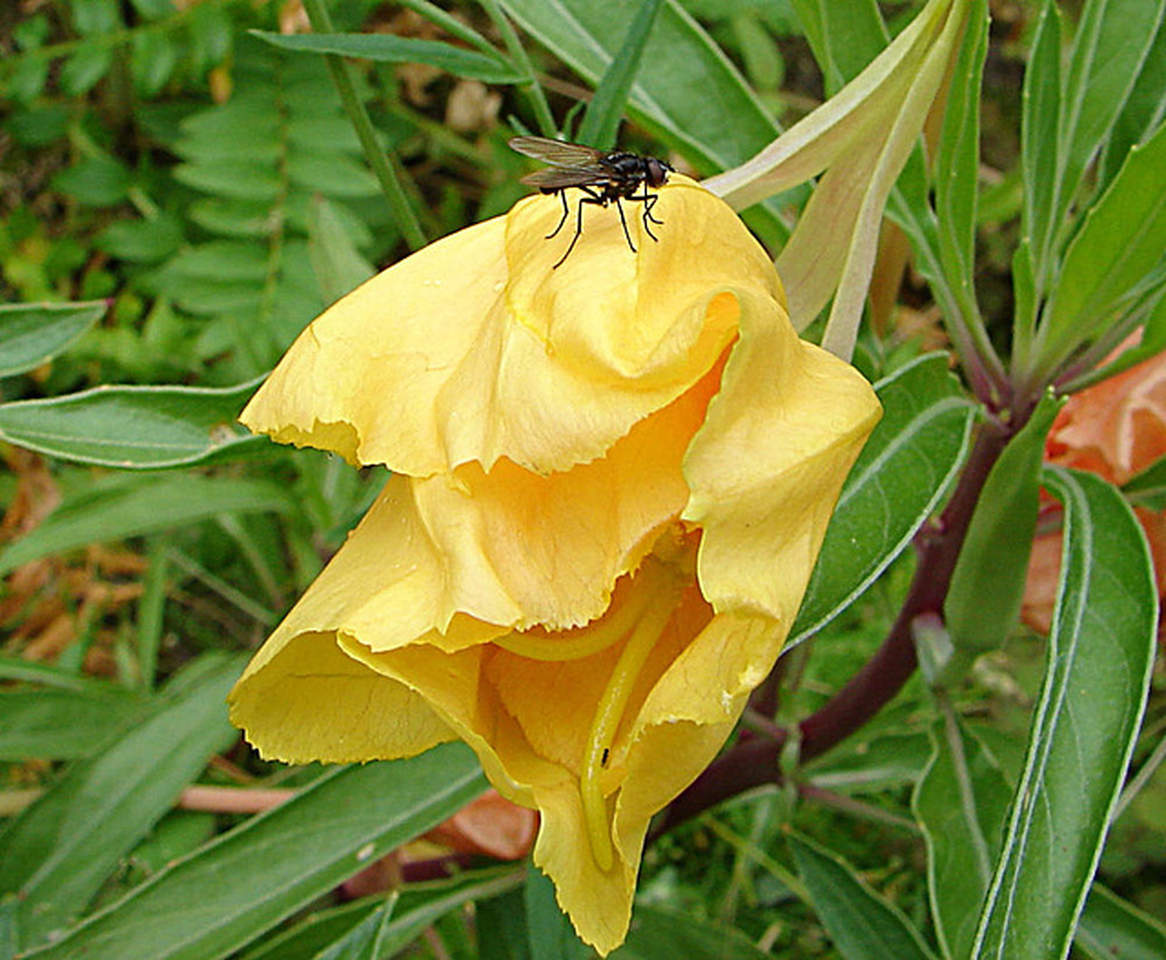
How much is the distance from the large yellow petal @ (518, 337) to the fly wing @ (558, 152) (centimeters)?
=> 1.5
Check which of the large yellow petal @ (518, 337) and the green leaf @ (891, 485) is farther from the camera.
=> green leaf
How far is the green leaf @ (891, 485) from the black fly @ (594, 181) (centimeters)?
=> 2.7
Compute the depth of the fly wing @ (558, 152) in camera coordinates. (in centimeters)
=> 10.1
